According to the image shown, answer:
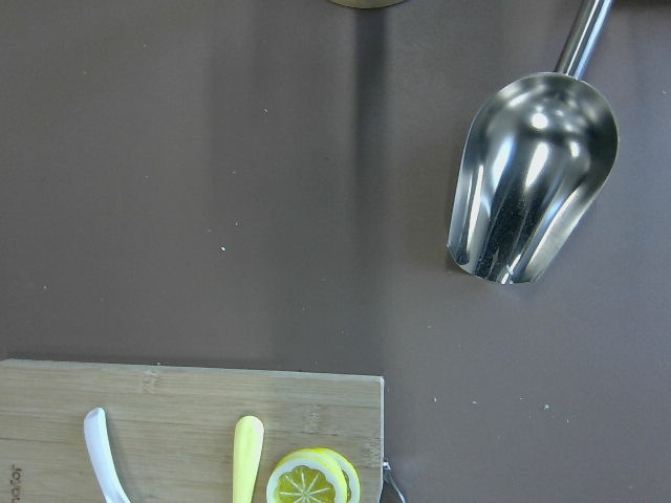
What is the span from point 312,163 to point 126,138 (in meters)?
0.17

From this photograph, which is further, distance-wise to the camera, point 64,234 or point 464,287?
point 64,234

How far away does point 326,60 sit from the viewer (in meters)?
0.39

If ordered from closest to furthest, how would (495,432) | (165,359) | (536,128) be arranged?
(536,128) → (495,432) → (165,359)

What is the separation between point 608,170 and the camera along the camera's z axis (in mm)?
323

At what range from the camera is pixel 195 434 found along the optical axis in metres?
0.38

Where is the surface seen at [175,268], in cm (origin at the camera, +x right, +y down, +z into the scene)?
(-13.5, 1.6, 40.6)

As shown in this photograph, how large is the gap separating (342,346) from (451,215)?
13.3 centimetres

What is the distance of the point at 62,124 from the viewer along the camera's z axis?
0.42 metres

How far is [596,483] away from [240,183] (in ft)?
1.16

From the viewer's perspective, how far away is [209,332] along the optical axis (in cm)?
39.9

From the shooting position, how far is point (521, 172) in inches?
13.50

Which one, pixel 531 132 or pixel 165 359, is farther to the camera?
pixel 165 359

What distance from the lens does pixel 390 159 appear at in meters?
0.38

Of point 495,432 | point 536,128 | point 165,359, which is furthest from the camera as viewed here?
point 165,359

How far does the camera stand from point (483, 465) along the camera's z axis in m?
0.36

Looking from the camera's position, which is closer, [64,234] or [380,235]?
[380,235]

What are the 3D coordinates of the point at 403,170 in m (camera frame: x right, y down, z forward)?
(0.052, -0.063, 0.380)

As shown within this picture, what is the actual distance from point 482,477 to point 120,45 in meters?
0.46

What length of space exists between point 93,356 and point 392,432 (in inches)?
10.17

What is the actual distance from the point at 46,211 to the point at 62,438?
194 mm

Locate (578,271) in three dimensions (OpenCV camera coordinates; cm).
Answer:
(17.9, 1.6, 35.9)

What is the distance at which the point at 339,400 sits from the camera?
366mm
